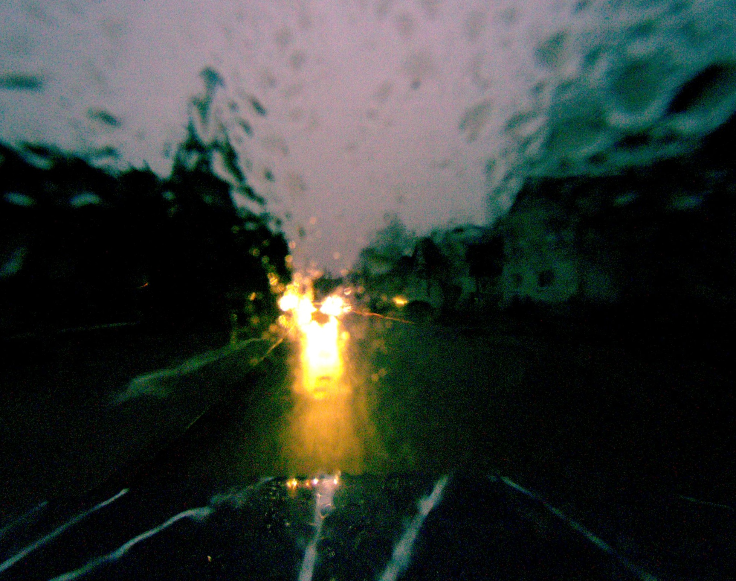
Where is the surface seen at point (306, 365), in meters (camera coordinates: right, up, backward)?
(-1.57, -1.91, -8.48)

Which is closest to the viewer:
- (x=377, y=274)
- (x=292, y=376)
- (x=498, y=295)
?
(x=292, y=376)

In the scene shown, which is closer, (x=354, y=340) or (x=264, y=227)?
(x=354, y=340)

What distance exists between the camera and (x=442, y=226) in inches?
1055

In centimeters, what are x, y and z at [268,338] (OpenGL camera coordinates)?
(-415, -196, -1373)

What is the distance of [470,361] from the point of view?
994cm

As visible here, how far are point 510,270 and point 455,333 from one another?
14.4 meters

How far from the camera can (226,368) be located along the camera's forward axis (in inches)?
310

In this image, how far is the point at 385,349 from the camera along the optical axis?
39.1 feet

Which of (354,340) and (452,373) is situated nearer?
(452,373)

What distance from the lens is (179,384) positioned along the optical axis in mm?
6259

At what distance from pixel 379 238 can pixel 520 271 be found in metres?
20.5

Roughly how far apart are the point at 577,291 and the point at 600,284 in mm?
1391

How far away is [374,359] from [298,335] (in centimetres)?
675

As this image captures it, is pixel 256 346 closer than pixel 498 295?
Yes

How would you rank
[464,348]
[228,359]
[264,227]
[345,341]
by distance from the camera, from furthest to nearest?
[264,227] > [345,341] > [464,348] > [228,359]

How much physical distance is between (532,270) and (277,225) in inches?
724

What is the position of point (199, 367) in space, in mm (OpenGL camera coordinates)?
(-4058, -1829, -7724)

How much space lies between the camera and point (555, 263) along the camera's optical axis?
23845mm

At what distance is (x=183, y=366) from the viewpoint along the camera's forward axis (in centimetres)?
777

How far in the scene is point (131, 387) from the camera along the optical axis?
587 cm

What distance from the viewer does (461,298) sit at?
3645 centimetres

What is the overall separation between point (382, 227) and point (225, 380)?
37.6 m
